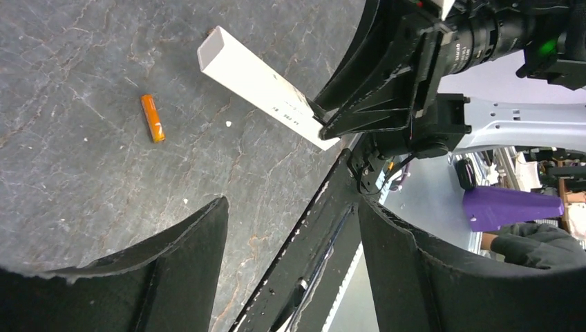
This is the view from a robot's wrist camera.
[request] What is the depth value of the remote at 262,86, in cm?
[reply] 21.9 centimetres
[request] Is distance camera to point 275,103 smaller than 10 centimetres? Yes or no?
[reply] no
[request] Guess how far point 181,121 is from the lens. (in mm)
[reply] 295 millimetres
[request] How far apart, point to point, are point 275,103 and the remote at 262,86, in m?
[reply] 0.019 metres
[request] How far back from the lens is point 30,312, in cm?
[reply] 4.2 centimetres
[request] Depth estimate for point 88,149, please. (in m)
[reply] 0.237 metres
